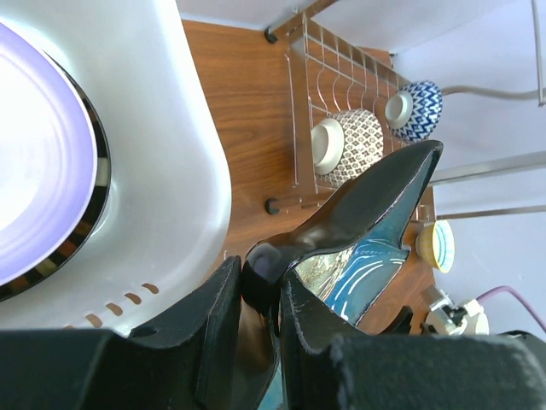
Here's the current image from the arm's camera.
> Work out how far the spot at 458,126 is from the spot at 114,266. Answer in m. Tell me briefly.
As the crow flies, the spot at 458,126 to the spot at 114,266 is 0.773 m.
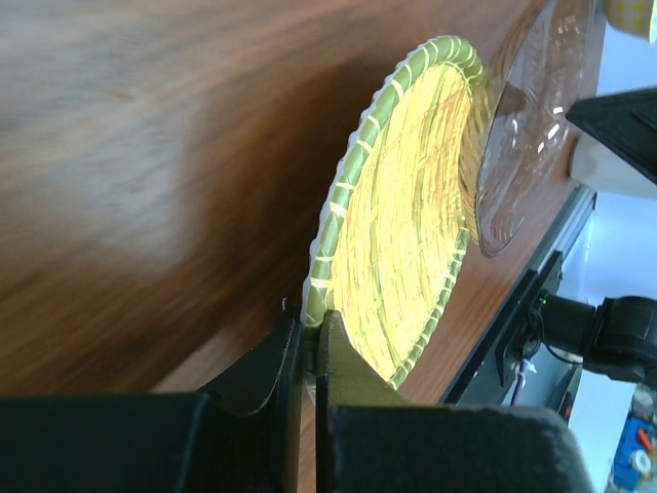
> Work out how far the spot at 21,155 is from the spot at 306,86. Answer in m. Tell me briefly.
As the crow flies, the spot at 21,155 to the spot at 306,86 is 0.098 m.
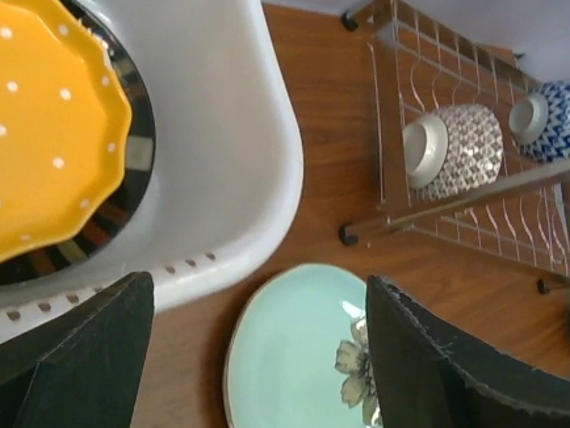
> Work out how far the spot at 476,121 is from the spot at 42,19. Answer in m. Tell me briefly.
As the crow flies, the spot at 476,121 to the spot at 42,19 is 0.371 m.
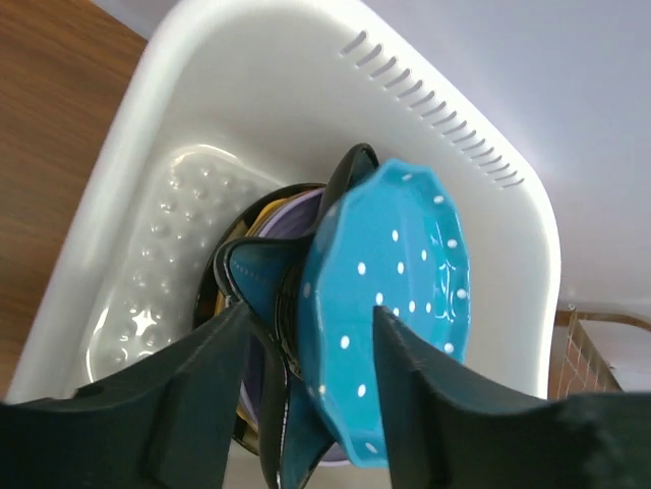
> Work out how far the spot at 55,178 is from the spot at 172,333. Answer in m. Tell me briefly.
As the crow flies, the spot at 55,178 to the spot at 172,333 is 0.122 m.
